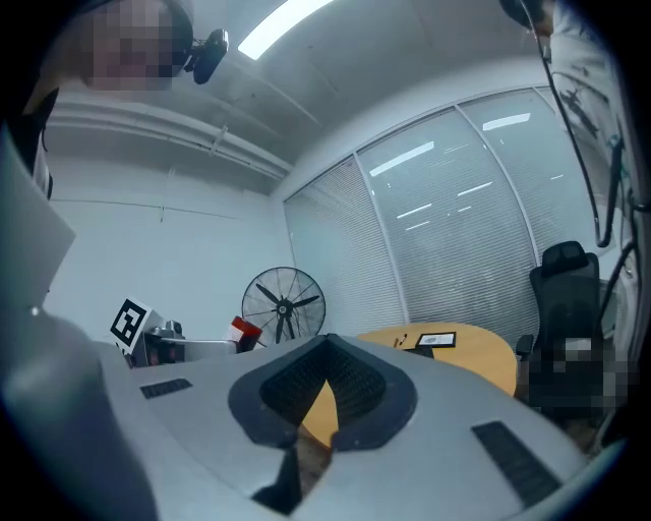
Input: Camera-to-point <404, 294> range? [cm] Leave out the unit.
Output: 112
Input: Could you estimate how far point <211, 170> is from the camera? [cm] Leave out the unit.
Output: 152
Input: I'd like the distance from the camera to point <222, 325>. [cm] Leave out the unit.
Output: 118
